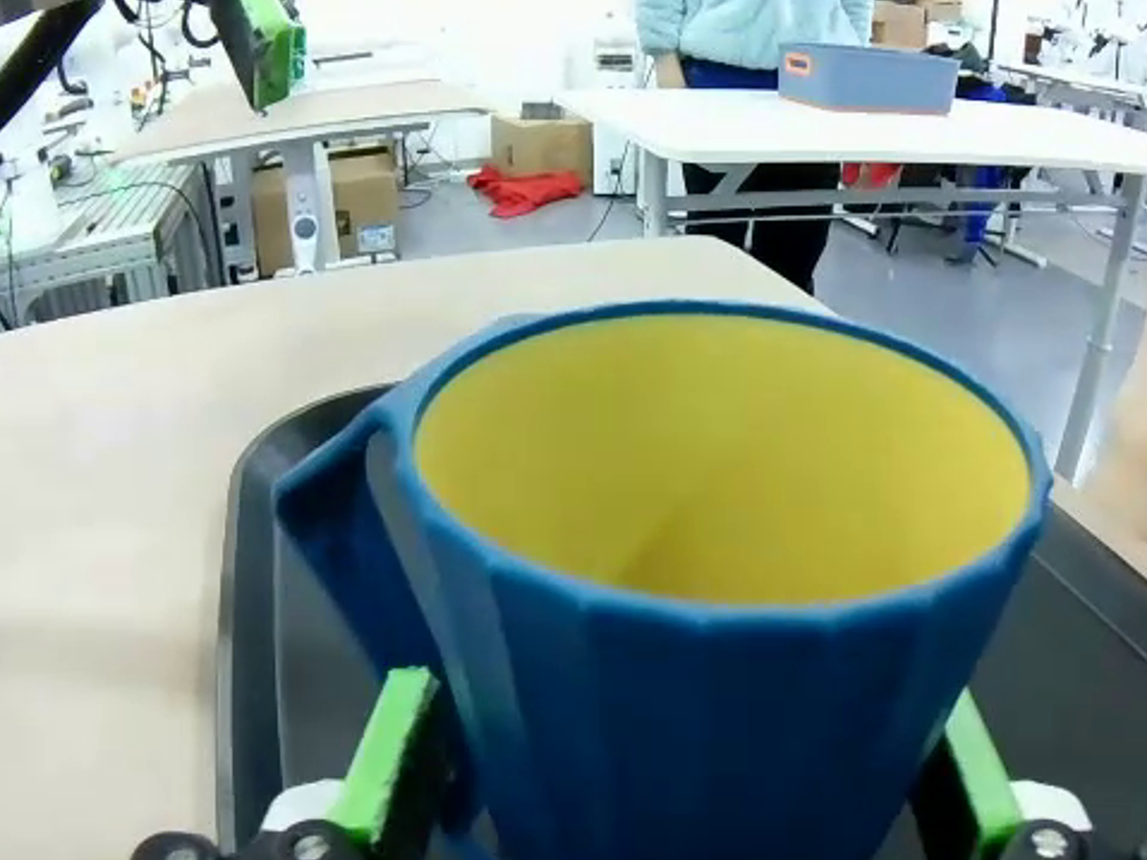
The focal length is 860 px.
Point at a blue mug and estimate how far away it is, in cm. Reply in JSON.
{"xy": [700, 549], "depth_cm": 13.4}
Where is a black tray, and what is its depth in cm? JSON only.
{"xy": [1109, 700], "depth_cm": 21.7}
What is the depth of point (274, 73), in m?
0.147
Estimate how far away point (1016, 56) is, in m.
3.700
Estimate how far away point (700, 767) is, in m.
0.083
